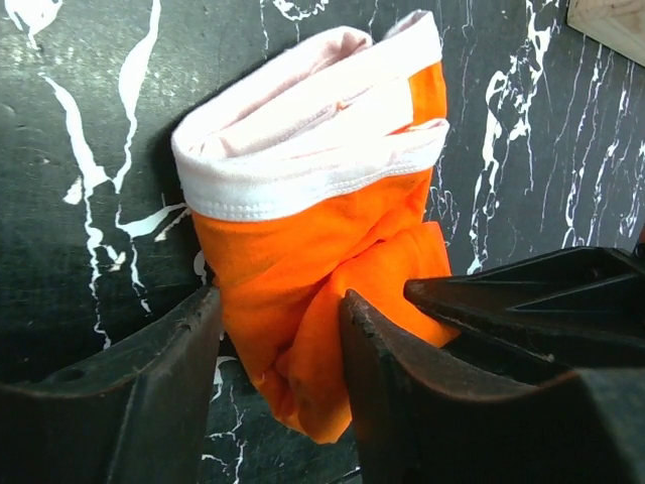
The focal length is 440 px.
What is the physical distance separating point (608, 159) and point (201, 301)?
38.1 cm

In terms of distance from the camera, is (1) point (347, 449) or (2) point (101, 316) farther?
(1) point (347, 449)

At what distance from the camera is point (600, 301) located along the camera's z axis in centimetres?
16.4

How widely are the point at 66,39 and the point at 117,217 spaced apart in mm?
47

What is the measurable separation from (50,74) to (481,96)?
0.664 feet

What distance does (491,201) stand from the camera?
26.4cm

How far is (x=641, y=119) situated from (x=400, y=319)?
38.5 cm

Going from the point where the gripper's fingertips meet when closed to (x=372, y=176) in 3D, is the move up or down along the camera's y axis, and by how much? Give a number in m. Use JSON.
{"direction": "up", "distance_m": 0.040}

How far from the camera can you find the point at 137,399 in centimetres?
6.6

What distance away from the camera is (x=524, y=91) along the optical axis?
0.864 ft

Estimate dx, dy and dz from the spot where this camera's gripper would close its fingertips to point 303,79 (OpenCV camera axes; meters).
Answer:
(0.009, -0.075, 0.000)

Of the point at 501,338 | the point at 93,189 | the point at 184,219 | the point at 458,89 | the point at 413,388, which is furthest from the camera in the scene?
the point at 458,89

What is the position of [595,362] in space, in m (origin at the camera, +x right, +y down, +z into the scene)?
(0.083, 0.037, 0.139)

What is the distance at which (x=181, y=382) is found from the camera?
93 mm

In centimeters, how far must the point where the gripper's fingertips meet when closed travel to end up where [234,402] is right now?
5.0

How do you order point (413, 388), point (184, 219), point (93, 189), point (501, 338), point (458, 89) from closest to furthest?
point (413, 388)
point (93, 189)
point (184, 219)
point (501, 338)
point (458, 89)

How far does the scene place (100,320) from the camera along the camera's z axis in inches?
4.88

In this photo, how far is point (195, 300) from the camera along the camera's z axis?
12.7 centimetres

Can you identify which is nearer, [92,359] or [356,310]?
[92,359]

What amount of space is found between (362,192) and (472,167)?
0.386 feet

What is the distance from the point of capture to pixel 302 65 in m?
0.15

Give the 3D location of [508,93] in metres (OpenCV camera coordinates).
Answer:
(0.103, -0.083, 0.251)

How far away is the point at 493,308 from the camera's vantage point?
0.17 m

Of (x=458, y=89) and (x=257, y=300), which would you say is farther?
(x=458, y=89)

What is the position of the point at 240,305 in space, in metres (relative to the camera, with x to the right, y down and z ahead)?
(-0.027, 0.020, 0.138)

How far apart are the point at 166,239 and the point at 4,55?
0.206 feet

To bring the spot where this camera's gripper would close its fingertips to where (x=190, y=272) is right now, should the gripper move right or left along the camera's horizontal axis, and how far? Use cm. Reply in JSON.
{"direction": "left", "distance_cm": 2.8}
